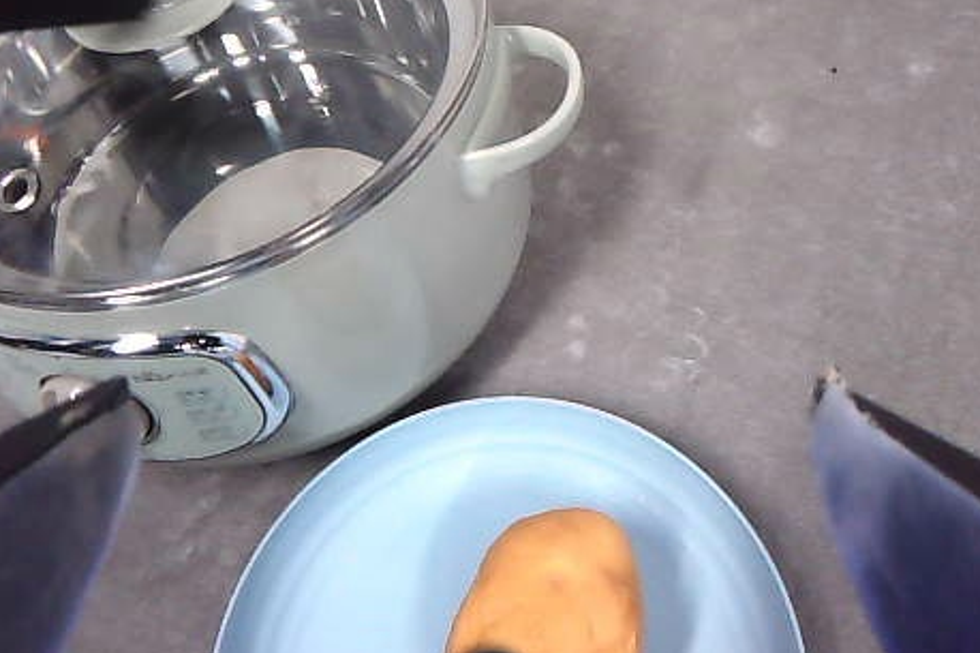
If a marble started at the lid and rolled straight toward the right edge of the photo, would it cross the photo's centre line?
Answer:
Yes.
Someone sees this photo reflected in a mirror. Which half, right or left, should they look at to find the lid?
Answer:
Right.
